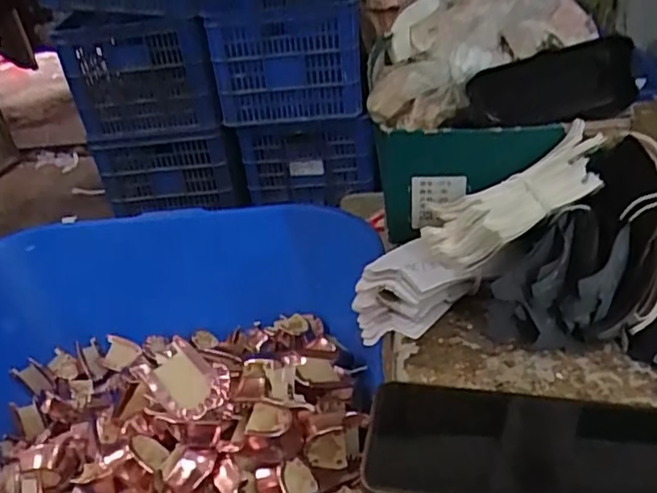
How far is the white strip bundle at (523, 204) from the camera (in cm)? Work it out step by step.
Edges: (425, 242), (605, 138)
Physical span: about 14.0 cm
Span in pixels = sqrt((605 - 425)^2 + (242 - 138)^2) = 208 px
Focal length: about 630 px
Depth = focal length * physical span / span in pixels = 630 * 14.0 / 208 = 42.4 cm
